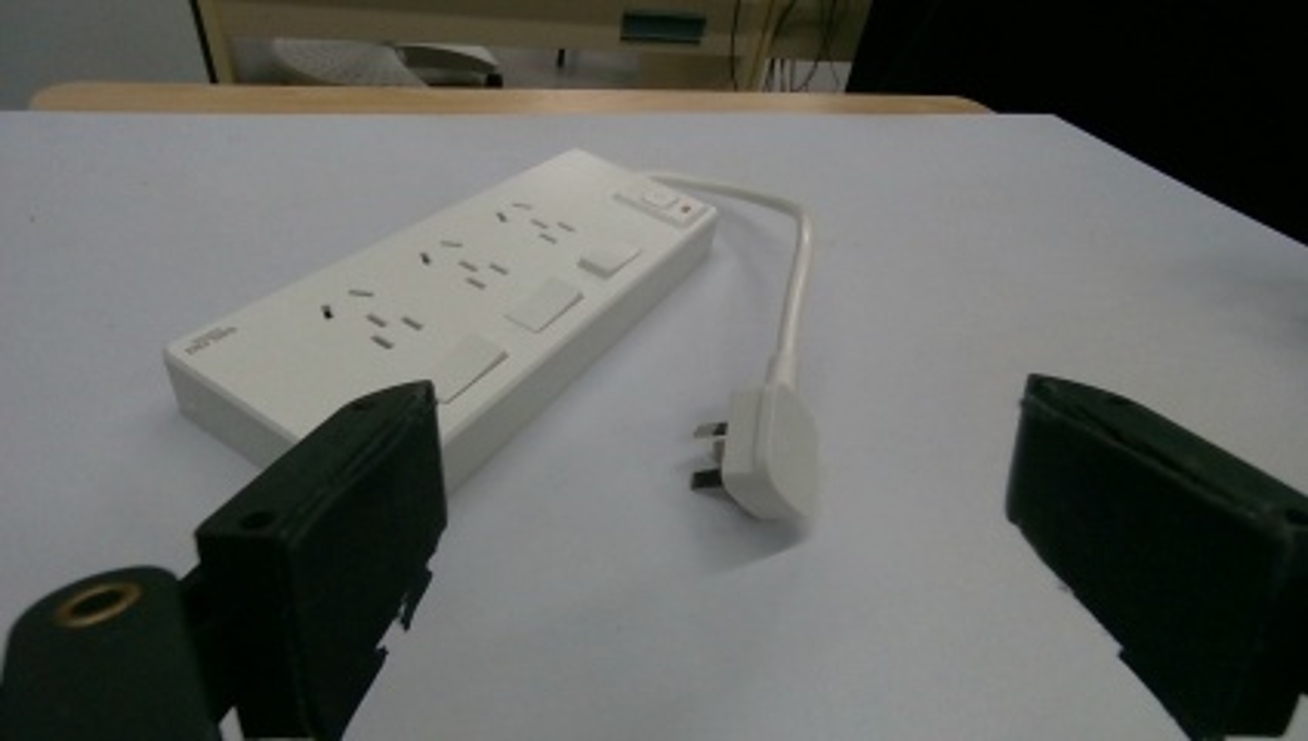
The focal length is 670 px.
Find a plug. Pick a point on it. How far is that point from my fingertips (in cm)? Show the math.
Where the fingertips would meet: at (711, 415), depth: about 11.4 cm
Plug: at (766, 439), depth: about 19.5 cm
Ahead = object depth - fingertip depth = 19.5 - 11.4 = 8.1 cm
Right of the fingertips: about 2.3 cm
Down from the fingertips: about 1.3 cm
Distance = sqrt(ahead^2 + right^2 + down^2) = sqrt(8.1^2 + 2.3^2 + 1.3^2) = 8.5 cm
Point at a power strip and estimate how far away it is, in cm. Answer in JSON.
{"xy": [488, 301], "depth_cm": 23.5}
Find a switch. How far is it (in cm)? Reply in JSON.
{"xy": [556, 297], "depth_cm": 24.3}
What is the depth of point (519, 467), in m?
0.21
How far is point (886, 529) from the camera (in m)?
0.22
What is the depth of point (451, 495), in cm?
20.0
